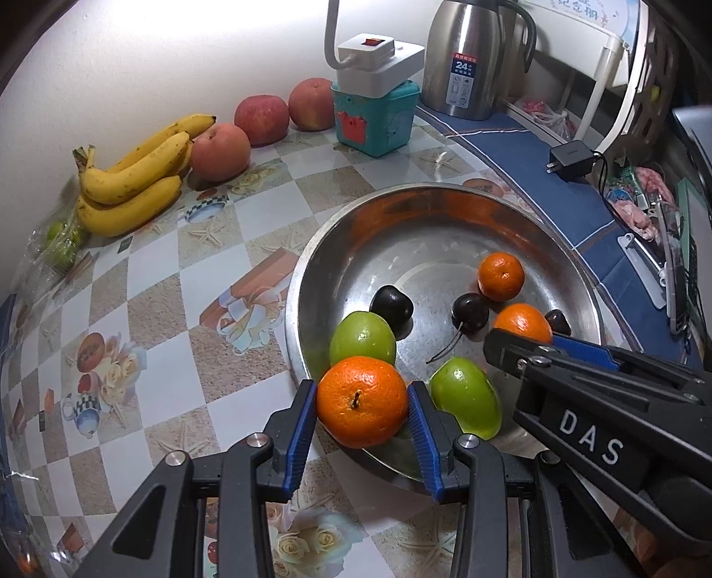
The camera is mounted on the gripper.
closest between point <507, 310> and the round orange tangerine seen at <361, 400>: round orange tangerine seen at <361, 400>
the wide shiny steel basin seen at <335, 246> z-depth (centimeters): 20
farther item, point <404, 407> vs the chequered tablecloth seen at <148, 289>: chequered tablecloth seen at <148, 289>
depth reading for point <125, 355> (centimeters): 18
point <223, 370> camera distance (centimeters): 18
